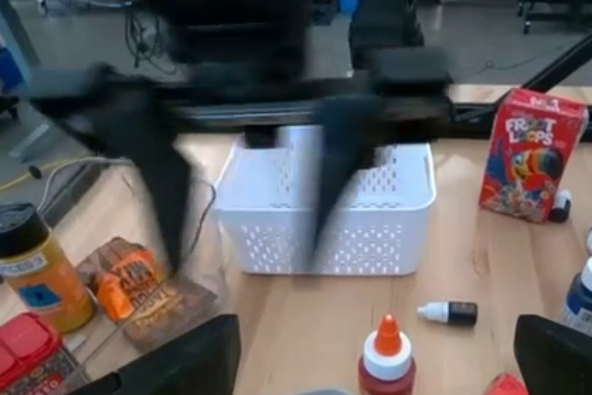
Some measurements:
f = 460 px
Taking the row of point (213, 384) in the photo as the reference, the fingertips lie above it.
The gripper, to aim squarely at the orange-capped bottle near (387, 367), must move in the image down.
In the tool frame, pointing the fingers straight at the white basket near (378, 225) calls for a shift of 0.022 metres to the right and 0.049 metres down.
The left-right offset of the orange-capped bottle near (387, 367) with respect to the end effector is 0.016 metres to the right.
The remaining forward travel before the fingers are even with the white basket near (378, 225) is 0.273 metres.
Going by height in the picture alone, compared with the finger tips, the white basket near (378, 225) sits higher.
